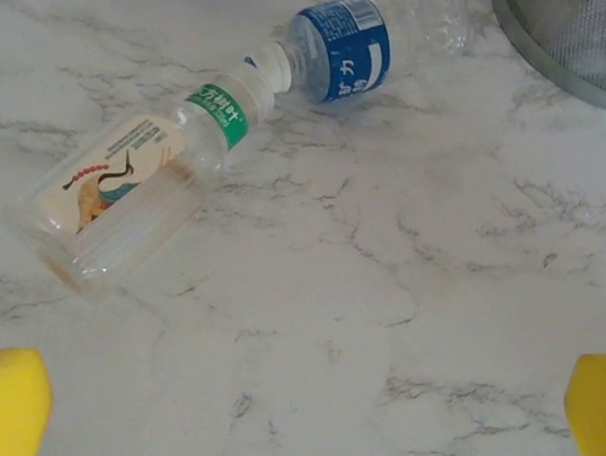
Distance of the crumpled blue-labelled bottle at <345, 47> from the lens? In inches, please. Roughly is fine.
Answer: 13 in or so.
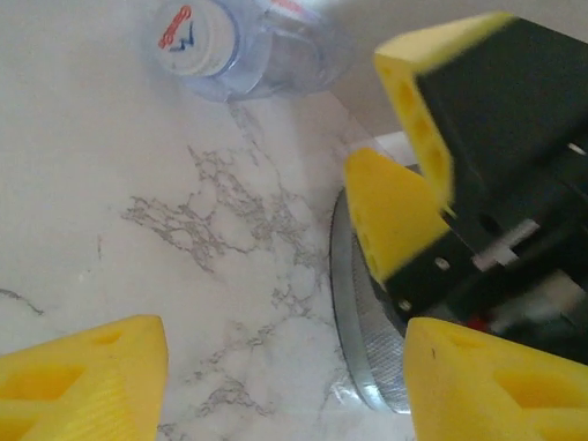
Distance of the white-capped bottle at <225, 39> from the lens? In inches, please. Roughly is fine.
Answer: 7 in or so.
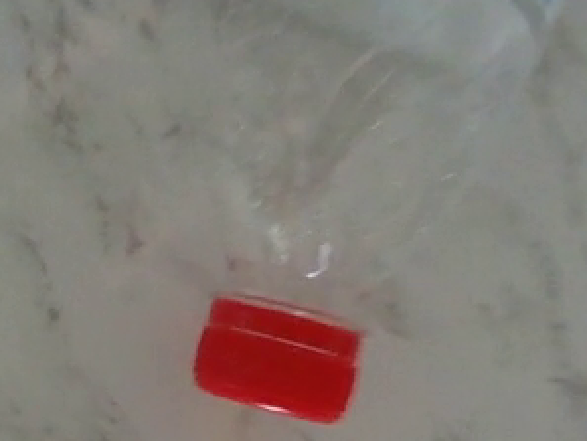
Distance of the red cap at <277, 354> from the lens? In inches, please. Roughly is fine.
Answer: 6 in or so.
